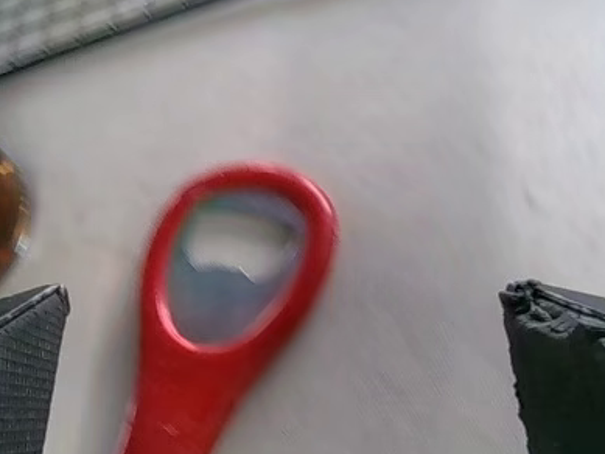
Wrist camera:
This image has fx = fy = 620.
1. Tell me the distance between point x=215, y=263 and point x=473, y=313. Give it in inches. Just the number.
2.3
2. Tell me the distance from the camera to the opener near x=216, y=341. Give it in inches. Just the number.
5.3
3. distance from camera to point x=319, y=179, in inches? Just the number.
5.9
